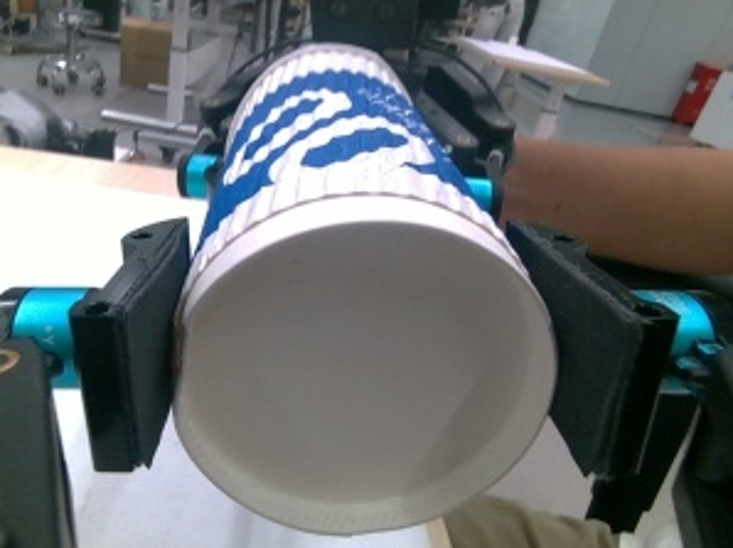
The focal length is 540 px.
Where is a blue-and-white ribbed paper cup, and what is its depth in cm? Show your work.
Pixel: (367, 345)
Edges: (176, 412), (478, 209)
Size in pixels = √((478 - 176)² + (412 - 209)²) = 364 px
True size ≈ 5.6 cm
Distance = focal length · true size / size in pixels = 540 · 5.6 / 364 = 8.3 cm
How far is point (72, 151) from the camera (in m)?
1.868
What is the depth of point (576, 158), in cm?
32.7
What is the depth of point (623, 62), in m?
4.727
